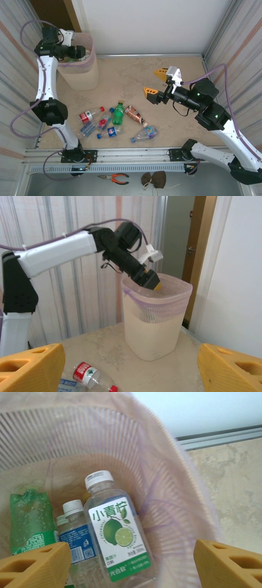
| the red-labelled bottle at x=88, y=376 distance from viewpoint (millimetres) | 526 |
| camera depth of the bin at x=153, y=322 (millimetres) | 569 |
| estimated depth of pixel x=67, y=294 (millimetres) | 772 |
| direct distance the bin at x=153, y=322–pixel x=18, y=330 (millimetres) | 398 |
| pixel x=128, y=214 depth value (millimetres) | 772 |
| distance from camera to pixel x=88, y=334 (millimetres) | 814 |
